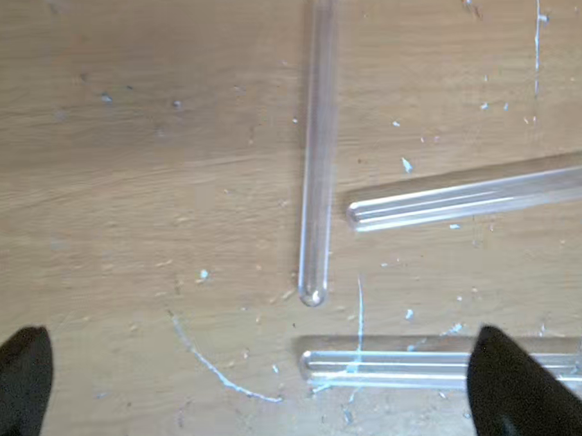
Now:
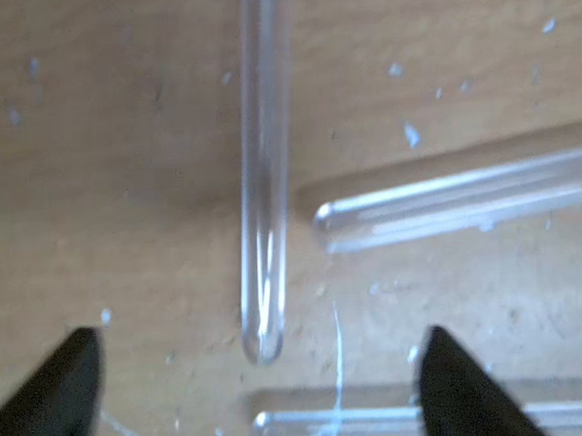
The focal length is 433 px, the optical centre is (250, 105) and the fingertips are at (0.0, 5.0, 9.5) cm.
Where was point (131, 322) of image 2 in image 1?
[220, 279]
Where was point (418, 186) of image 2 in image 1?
[412, 195]
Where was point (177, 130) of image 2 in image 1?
[263, 150]
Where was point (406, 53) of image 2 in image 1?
[402, 115]
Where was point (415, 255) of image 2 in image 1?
[410, 243]
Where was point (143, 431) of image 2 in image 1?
[221, 365]
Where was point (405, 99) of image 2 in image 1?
[402, 142]
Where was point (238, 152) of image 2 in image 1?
[300, 167]
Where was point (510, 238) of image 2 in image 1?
[469, 235]
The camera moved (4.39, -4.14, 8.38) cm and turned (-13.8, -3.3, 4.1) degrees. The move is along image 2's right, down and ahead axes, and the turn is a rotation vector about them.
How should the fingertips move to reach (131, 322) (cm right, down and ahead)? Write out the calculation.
Same point in image 1: (220, 279)
Lens distortion: small
Corrected for the turn = (220, 279) rotated by (13.8, 3.3, -4.1) degrees = (254, 167)
Disparity in y = 167 - 322 = -155 px
Pixels from centre = 167 - 105 = 62 px
Depth = (focal length · move down - pixels from centre · move ahead) / disparity = (433 · (-4.14) - 62 · 8.38) / (-155) = (-1792.62 - 519.56) / (-155) = -2312.18 / (-155) = 14.9 cm
Right of the camera ≈ -4.1 cm
Down from the camera ≈ 7.0 cm
From the fingertips = (right, down, depth) - fingertips = (-4.1, 7.0, 14.9) - (0.0, 5.0, 9.5) = (-4.1, 2.0, 5.4) cm
Between the fingers? no
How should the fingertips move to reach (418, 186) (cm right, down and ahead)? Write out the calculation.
Same point in image 1: (412, 195)
Lens distortion: small
Corrected for the turn = (412, 195) rotated by (13.8, 3.3, -4.1) degrees = (440, 78)
Disparity in y = 78 - 186 = -108 px
Pixels from centre = 78 - 105 = -27 px
Depth = (focal length · move down - pixels from centre · move ahead) / disparity = (433 · (-4.14) - (-27) · 8.38) / (-108) = (-1792.62 - (-226.26)) / (-108) = -1566.36 / (-108) = 14.5 cm
Right of the camera ≈ 5.6 cm
Down from the camera ≈ 2.5 cm
From the fingertips = (right, down, depth) - fingertips = (5.6, 2.5, 14.5) - (0.0, 5.0, 9.5) = (5.6, -2.5, 5.0) cm
Between the fingers? no
